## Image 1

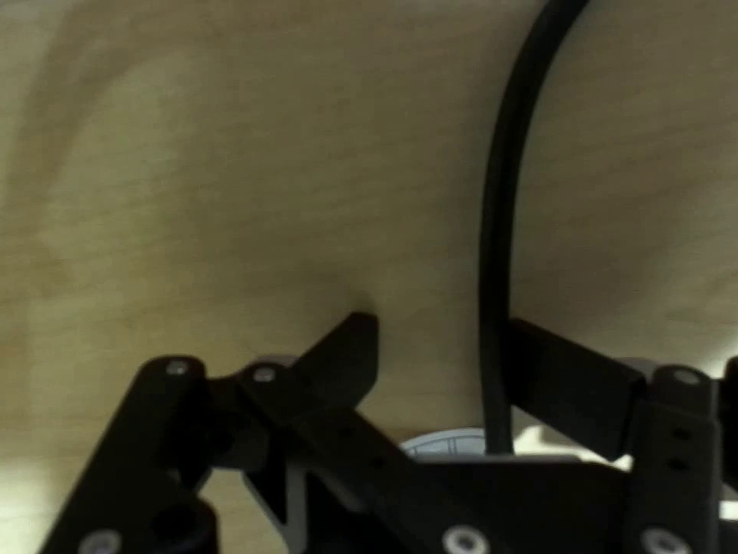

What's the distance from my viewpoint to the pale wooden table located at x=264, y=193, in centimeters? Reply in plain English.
Maybe 14.6 cm.
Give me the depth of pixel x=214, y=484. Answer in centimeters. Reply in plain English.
Roughly 9.2 cm.
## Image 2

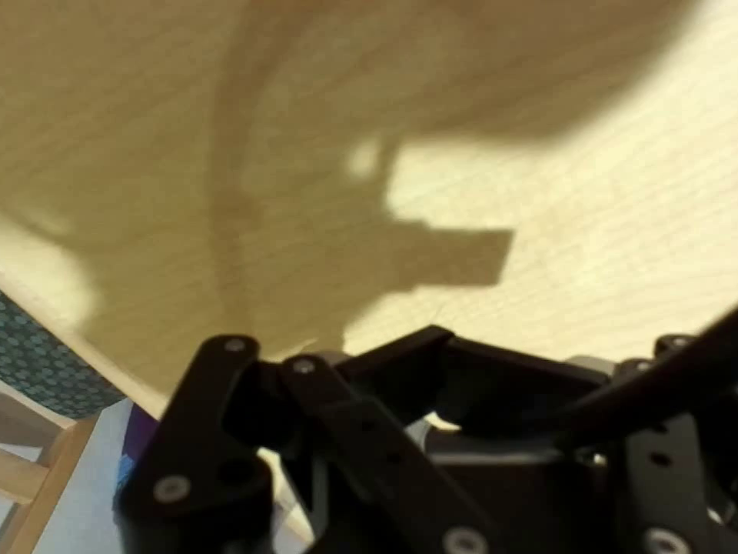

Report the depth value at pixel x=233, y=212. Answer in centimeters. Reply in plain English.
About 22.6 cm.
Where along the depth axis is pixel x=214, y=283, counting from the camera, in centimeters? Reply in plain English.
The depth is 24.9 cm.
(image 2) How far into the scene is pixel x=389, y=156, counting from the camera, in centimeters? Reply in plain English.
Depth: 21.2 cm.
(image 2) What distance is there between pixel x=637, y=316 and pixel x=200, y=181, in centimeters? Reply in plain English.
19.9 cm
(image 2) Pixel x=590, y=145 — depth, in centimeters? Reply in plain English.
Depth: 21.1 cm.
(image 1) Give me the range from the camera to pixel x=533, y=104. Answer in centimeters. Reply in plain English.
Its depth is about 13.8 cm.
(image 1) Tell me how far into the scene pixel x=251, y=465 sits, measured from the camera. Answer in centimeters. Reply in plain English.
That's 11.6 cm.
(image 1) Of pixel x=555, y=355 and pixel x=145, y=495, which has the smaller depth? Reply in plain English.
It looks like pixel x=145, y=495 is nearer.
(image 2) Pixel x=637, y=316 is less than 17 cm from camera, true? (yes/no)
No
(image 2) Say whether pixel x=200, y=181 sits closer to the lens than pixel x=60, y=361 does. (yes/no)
Yes
